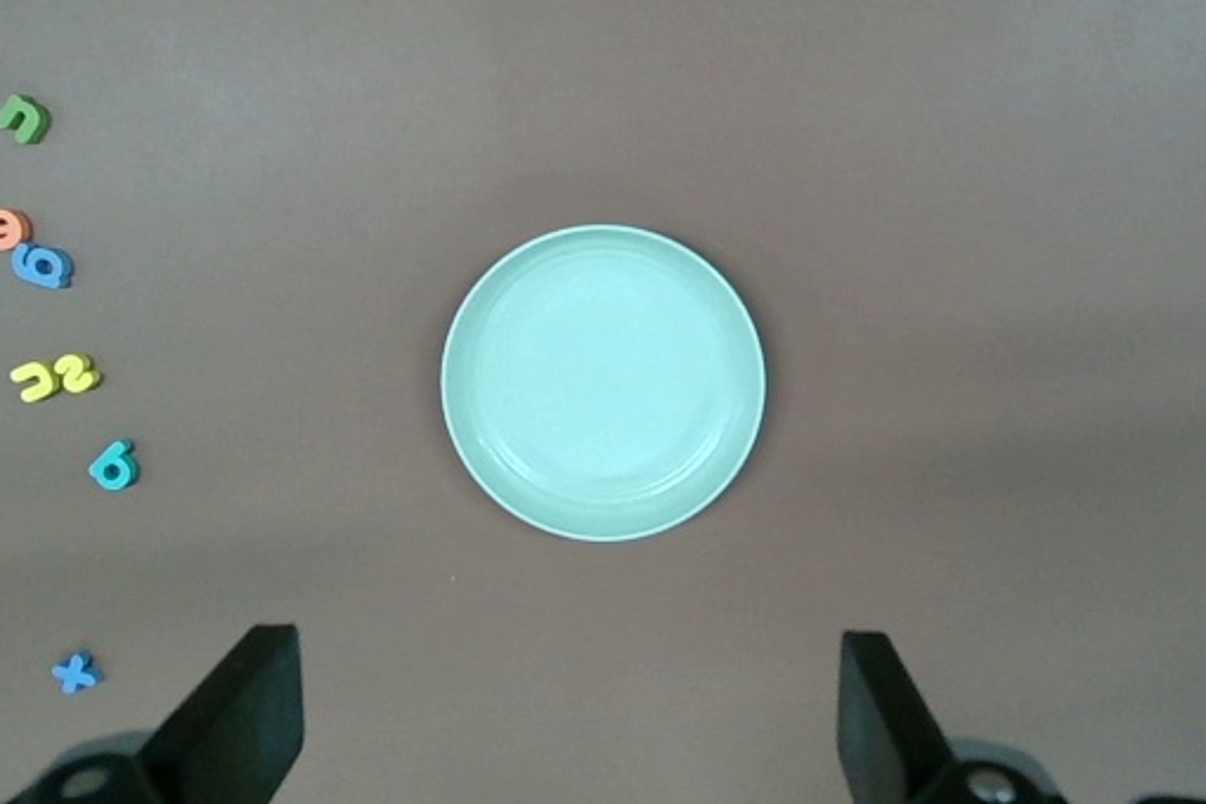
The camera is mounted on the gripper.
> More than 0.27 metres wide: is that true of the blue plate at column 604, row 362? Return JSON.
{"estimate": false}
> Camera-to-blue plate at column 604, row 362 range (m)? Return JSON.
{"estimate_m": 0.580}
